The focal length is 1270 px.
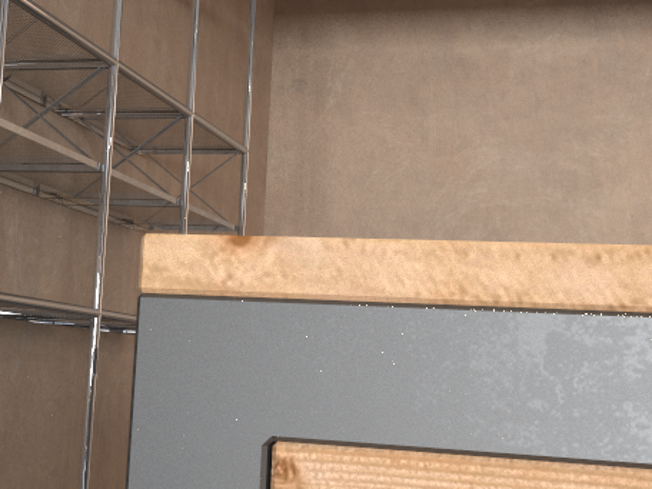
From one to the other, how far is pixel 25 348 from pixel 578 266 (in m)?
2.94

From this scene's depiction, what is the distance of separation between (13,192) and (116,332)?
82cm

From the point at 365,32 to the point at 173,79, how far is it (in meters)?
1.47

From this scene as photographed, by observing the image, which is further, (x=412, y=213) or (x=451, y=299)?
(x=412, y=213)

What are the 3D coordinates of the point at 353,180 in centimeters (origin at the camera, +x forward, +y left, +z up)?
(553, -12, 28)

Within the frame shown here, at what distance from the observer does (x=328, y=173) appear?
18.2 feet

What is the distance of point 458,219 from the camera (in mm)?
5424

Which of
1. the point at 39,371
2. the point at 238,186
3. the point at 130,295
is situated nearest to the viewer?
the point at 39,371

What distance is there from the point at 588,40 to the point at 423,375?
16.8 ft

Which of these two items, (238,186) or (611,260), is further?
(238,186)

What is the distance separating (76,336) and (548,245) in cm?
323

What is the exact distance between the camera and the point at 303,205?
5.57m

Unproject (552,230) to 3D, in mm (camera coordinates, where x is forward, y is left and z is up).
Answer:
(5342, -923, 61)

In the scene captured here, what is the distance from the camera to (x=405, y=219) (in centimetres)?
547

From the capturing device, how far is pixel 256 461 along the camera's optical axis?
49 centimetres

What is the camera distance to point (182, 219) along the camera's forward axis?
3.35 m

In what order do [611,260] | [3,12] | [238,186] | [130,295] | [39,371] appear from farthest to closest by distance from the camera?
[238,186]
[130,295]
[39,371]
[3,12]
[611,260]

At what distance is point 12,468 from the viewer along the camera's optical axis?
10.6ft

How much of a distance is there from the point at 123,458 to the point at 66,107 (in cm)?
119

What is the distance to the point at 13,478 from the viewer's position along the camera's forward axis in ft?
10.6

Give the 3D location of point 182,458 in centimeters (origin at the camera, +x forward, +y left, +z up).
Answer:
(49, 6, -8)

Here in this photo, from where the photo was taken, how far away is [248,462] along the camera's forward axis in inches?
19.2

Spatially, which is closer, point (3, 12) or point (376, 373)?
point (376, 373)
